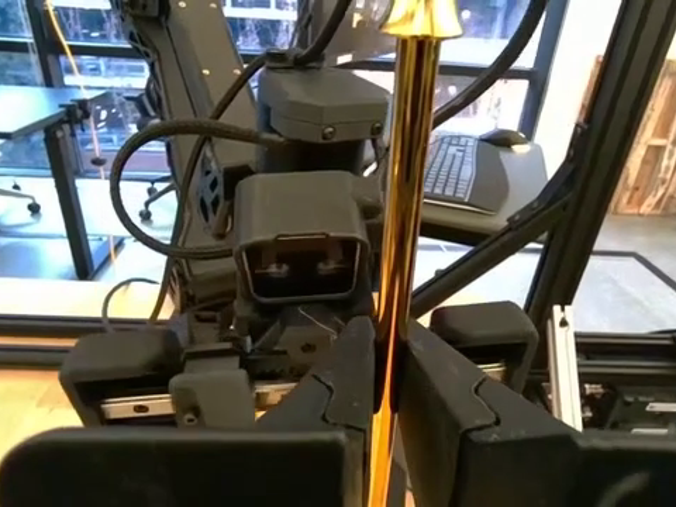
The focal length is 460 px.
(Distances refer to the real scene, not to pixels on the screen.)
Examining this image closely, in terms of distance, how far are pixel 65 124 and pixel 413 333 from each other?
2186 mm

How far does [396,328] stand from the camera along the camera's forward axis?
0.307 feet

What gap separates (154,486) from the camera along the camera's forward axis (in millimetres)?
36

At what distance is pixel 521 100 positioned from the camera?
3.224 metres

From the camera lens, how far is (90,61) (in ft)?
9.366

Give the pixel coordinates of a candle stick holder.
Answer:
(397,197)

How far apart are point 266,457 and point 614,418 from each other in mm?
650

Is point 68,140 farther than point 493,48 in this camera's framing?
No

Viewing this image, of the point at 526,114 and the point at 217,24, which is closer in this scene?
the point at 217,24

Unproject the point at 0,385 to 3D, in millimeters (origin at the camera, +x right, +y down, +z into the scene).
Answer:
(-358, 140, 477)

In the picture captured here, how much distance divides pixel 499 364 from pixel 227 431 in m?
0.184

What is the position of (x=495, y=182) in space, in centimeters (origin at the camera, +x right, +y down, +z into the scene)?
(31.1, -14.1, 90.4)

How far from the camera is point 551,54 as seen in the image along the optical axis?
2.996 meters

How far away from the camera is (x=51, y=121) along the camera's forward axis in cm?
173.5

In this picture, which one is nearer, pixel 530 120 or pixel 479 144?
pixel 479 144

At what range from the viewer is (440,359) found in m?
0.081

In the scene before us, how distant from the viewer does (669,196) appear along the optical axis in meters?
3.207

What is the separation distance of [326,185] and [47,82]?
11.257ft
